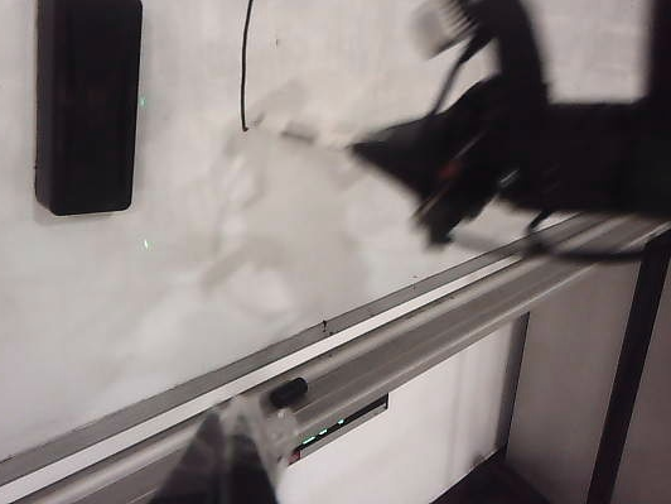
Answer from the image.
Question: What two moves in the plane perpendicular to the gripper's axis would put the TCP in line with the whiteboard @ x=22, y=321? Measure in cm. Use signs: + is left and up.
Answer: [15.3, -16.0]

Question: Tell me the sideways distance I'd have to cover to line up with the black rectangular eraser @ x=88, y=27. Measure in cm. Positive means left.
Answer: 9.5

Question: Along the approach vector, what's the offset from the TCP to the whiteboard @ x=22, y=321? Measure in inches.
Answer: 8.3

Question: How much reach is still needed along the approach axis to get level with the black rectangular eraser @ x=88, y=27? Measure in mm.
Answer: 250

